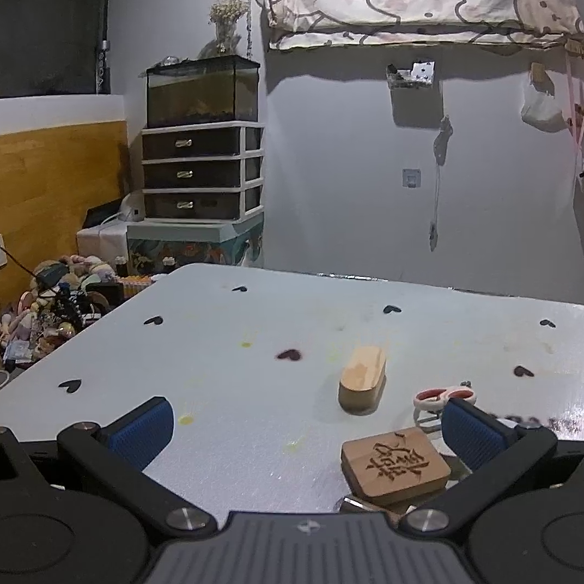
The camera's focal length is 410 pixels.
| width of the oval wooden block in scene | 47 mm |
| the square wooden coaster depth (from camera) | 302 mm |
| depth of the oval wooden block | 401 mm |
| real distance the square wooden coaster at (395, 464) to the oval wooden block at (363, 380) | 113 mm |
